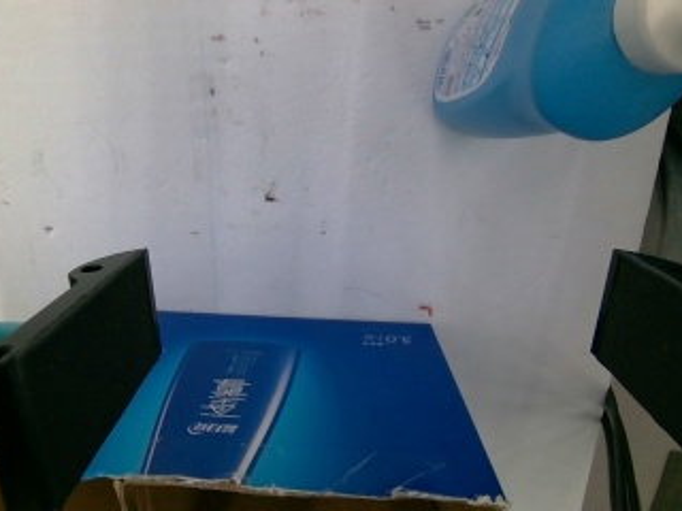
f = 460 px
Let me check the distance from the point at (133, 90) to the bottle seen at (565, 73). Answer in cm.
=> 25.4 centimetres
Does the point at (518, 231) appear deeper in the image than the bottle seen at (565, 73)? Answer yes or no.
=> Yes
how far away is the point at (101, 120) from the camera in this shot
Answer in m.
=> 0.294 metres
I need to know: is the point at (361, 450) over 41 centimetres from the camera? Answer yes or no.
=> No
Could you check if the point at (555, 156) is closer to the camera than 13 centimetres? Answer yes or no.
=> No
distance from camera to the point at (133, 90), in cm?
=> 28.9 centimetres
